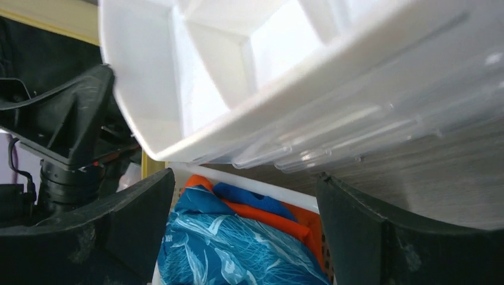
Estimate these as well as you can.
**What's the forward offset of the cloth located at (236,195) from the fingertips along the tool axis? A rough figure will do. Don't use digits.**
seven centimetres

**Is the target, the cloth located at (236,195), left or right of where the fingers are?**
left

